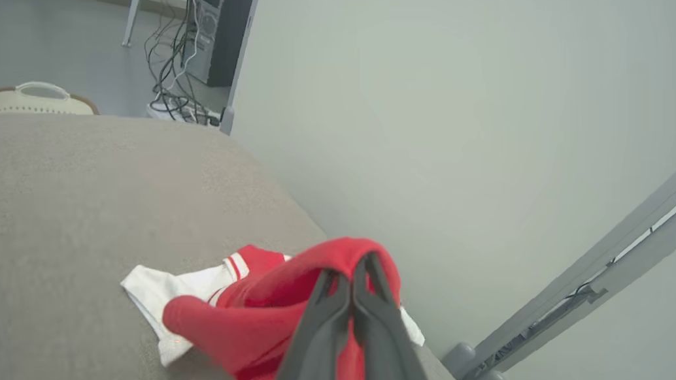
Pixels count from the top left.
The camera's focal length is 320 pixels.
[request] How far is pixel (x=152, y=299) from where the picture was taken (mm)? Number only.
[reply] 288
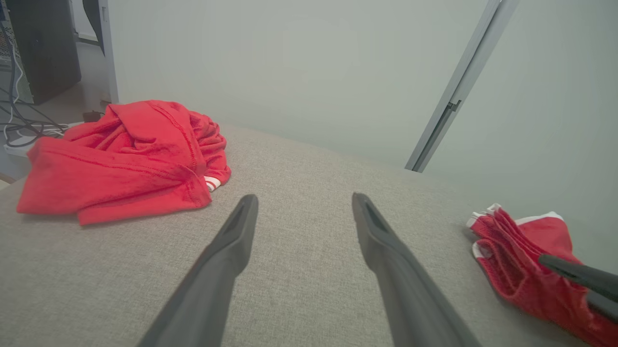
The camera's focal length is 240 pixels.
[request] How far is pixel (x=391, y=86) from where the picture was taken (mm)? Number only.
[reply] 678
